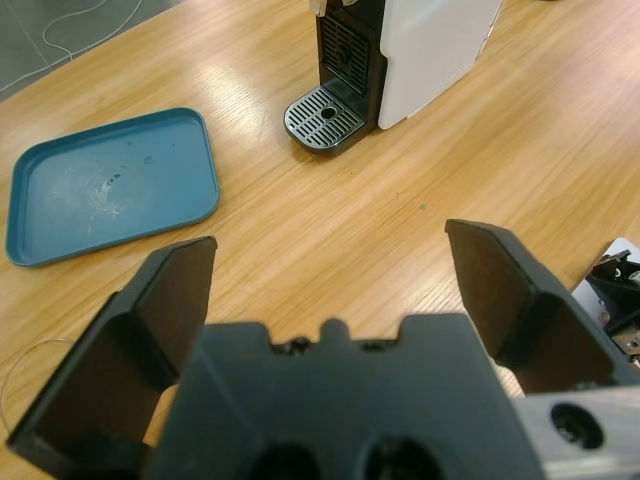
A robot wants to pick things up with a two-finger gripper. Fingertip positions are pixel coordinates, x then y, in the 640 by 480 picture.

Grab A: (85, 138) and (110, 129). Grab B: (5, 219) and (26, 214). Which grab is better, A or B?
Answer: B

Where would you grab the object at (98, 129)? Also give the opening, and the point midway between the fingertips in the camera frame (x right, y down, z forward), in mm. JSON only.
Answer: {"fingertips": [[115, 230], [117, 254]], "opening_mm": 31, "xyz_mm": [-232, -19, 327]}

